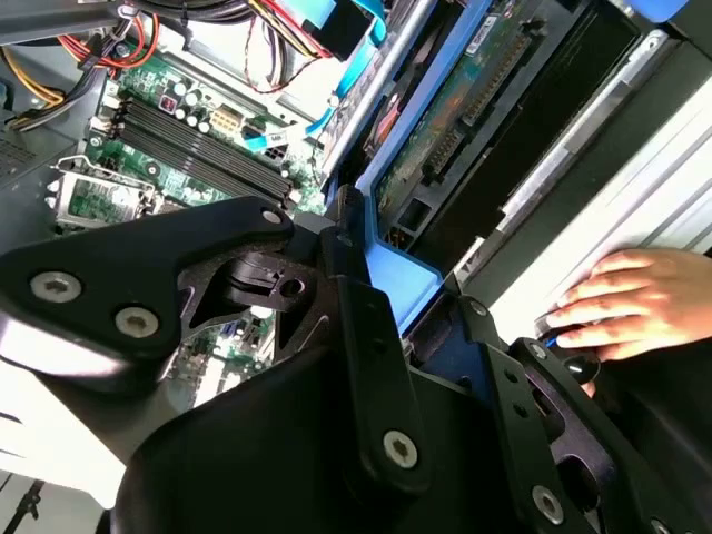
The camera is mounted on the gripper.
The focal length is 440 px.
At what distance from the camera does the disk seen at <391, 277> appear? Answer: ~13.2cm.
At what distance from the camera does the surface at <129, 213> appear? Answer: ~35.3cm.
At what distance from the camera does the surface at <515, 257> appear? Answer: ~20.5cm.
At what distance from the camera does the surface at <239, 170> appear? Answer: ~33.7cm.
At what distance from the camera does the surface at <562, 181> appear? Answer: ~18.6cm.
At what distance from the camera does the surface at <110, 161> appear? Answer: ~33.1cm.
